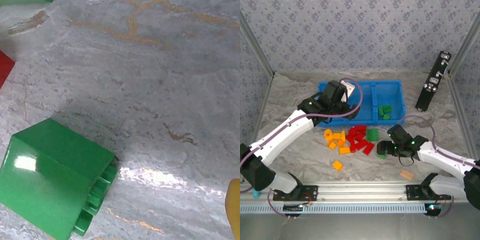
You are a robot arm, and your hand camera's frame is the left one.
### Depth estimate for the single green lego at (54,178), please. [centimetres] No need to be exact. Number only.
11

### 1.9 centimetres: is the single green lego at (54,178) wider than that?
Yes

